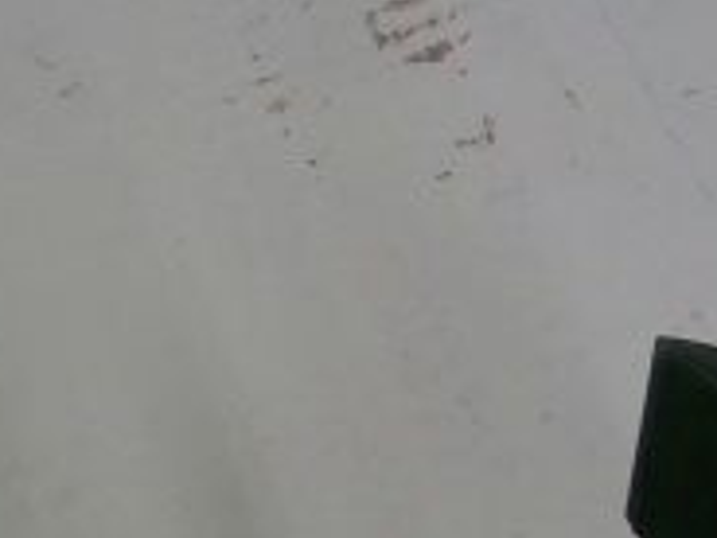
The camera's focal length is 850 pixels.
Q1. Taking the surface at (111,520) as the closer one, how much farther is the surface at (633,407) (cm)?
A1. 3.8 cm, approximately.

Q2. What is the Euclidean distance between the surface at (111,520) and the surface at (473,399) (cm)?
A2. About 11.0 cm apart.

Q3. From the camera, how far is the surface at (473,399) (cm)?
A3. Its depth is about 25.4 cm.

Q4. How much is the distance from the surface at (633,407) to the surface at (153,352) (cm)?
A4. 14.1 cm or so.

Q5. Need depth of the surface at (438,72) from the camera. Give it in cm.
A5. 29.2 cm, roughly.

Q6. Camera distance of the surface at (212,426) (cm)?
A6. That's 23.8 cm.

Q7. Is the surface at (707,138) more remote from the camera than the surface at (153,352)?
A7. yes

